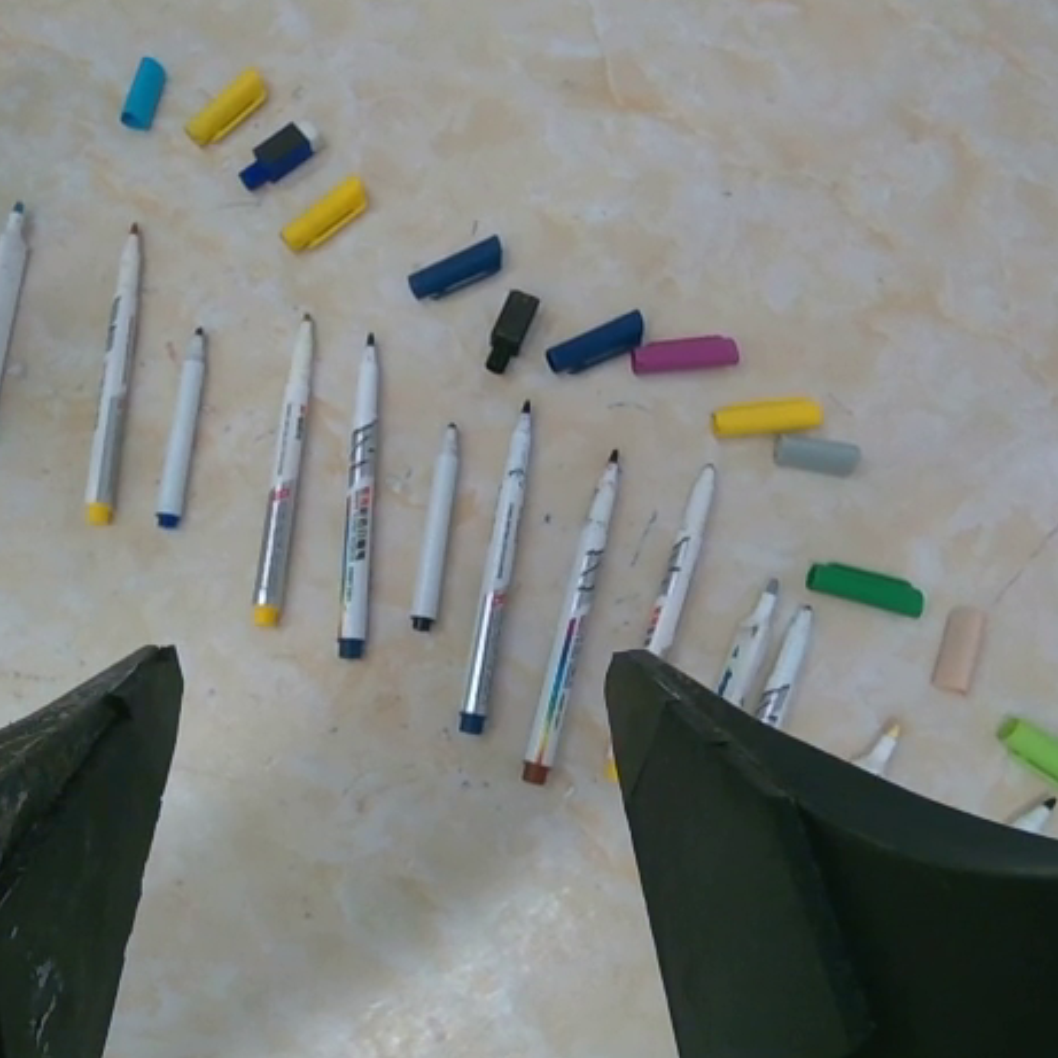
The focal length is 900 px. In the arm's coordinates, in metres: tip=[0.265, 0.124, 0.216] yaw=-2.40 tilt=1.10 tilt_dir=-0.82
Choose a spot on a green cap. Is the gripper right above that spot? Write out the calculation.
Green cap: pixel (1029, 742)
Where the gripper would land: (413, 716)
Error right in the image ≈ 0.228 m
Error up in the image ≈ -0.010 m
Image right, in the arm's axes = (cos(yaw), sin(yaw)) = (cos(-2.40), sin(-2.40)) = (-0.737, -0.675)
Image up, in the arm's axes = (-sin(yaw), cos(yaw)) = (0.675, -0.737)
Move = error right × image right + error up × image up = 0.228 × (-0.737, -0.675) + (-0.010) × (0.675, -0.737) = (-0.175, -0.147) m
Goal = tip + move = (0.265, 0.124) + (-0.175, -0.147) = (0.090, -0.023) m
Length of the move = √((-0.175)² + (-0.147)²) = 0.229 m
Lined up (within 0.02 m)? 0.229 ≥ 0.02, so no
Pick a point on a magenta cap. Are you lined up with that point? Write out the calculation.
Magenta cap: pixel (698, 352)
Where the gripper would land: (413, 716)
Error right in the image ≈ 0.115 m
Error up in the image ≈ 0.145 m
Image right, in the arm's axes = (cos(yaw), sin(yaw)) = (cos(-2.40), sin(-2.40)) = (-0.737, -0.675)
Image up, in the arm's axes = (-sin(yaw), cos(yaw)) = (0.675, -0.737)
Move = error right × image right + error up × image up = 0.115 × (-0.737, -0.675) + 0.145 × (0.675, -0.737) = (0.013, -0.184) m
Goal = tip + move = (0.265, 0.124) + (0.013, -0.184) = (0.278, -0.060) m
Length of the move = √(0.013² + (-0.184)²) = 0.184 m
Lined up (within 0.02 m)? 0.184 ≥ 0.02, so no
